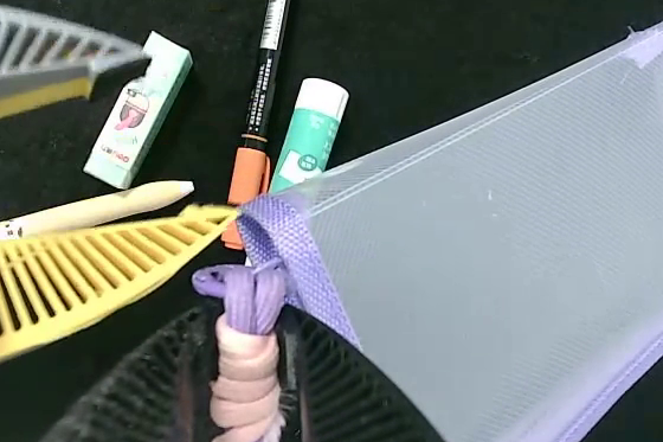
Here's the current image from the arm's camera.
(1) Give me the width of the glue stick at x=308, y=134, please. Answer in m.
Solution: That'd be about 0.019m.
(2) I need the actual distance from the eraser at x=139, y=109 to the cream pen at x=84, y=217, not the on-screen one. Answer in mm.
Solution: ~48mm
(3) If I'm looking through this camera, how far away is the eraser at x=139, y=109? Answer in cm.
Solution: It's 21.1cm away.
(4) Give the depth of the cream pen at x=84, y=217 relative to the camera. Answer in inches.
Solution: Somewhere near 8.5in.
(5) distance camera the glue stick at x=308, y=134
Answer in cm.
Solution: Maybe 21.3cm.
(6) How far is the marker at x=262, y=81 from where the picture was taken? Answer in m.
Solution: That's 0.220m.
